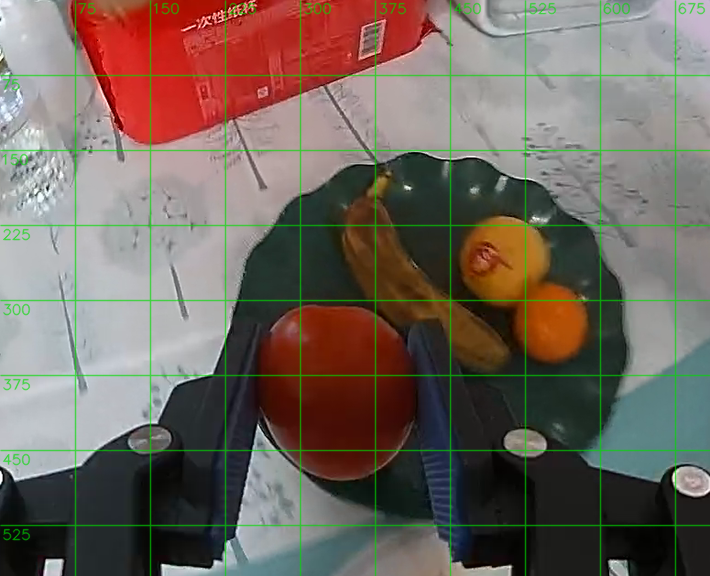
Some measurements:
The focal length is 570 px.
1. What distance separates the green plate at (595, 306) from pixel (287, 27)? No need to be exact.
29 centimetres
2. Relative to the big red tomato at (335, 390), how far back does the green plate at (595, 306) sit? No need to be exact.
23 centimetres
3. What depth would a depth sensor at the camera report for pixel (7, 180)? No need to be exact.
37 centimetres
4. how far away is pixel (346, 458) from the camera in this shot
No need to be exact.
11 centimetres
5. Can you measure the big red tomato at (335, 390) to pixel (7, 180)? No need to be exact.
39 centimetres
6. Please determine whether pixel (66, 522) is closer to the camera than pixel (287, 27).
yes
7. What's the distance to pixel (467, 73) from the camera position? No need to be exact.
46 centimetres
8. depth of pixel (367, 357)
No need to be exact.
11 centimetres
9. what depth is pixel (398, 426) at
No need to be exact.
11 centimetres
